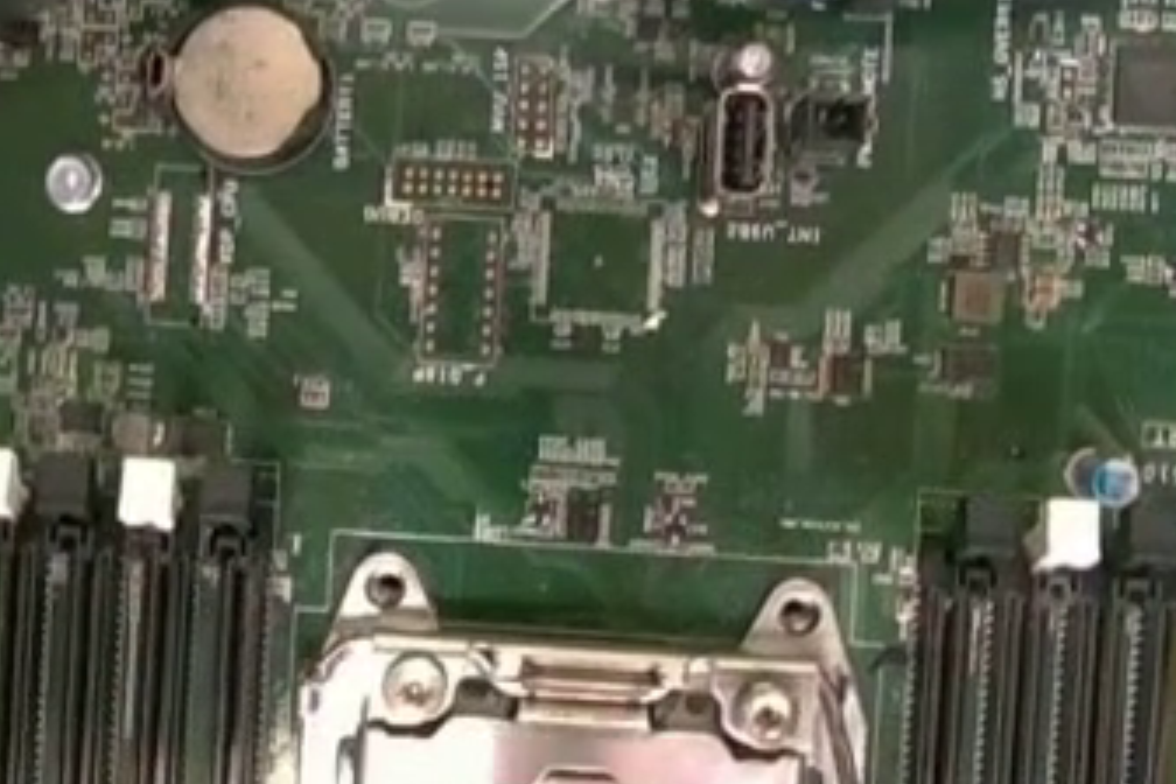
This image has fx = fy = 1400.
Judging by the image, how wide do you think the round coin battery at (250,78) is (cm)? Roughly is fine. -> 2
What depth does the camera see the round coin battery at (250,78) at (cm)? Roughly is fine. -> 18
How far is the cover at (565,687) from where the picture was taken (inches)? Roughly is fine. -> 7
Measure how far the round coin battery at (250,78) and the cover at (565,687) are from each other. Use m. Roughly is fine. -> 0.09
